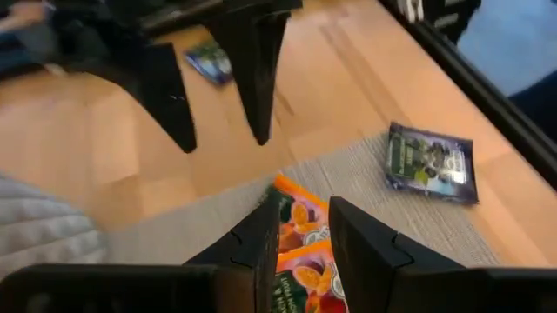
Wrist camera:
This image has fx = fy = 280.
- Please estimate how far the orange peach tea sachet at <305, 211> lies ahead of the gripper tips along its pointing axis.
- 10.6 cm.
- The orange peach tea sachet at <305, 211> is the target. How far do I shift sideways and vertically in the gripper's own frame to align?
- 0.9 cm right / 6.4 cm down.
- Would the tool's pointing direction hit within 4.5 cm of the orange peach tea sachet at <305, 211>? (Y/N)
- N.
